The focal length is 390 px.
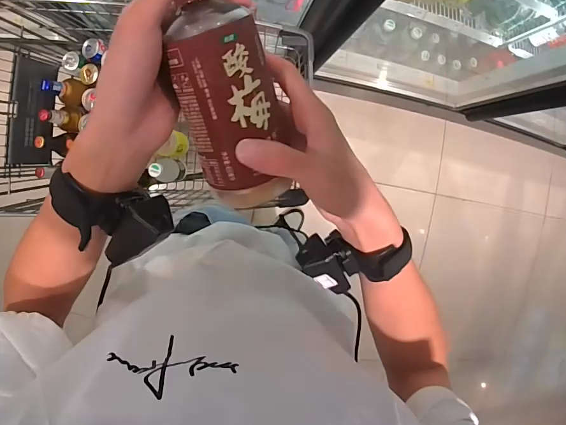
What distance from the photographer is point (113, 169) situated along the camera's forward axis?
0.25 meters

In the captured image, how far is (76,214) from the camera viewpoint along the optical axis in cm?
23.9

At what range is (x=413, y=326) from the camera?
373 millimetres

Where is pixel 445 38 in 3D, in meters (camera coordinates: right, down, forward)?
(0.584, -0.557, 1.163)

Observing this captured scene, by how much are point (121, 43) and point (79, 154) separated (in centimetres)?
8.4

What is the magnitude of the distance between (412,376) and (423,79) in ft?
3.38

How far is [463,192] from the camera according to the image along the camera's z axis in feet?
5.23

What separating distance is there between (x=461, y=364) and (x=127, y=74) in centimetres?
209.1

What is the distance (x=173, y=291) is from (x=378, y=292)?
0.19 metres

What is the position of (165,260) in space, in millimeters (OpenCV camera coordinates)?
(-122, 52, 399)

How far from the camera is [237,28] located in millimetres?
222

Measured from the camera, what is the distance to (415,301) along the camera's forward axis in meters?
0.37

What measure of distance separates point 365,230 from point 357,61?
93.9cm

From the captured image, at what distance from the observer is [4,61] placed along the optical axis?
0.64 m

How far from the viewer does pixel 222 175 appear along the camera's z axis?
0.878ft

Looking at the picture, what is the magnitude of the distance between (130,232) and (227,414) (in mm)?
144

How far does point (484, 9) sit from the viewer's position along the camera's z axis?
0.91 m

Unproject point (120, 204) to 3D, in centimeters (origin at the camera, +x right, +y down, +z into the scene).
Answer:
(-11.7, -0.4, 26.7)
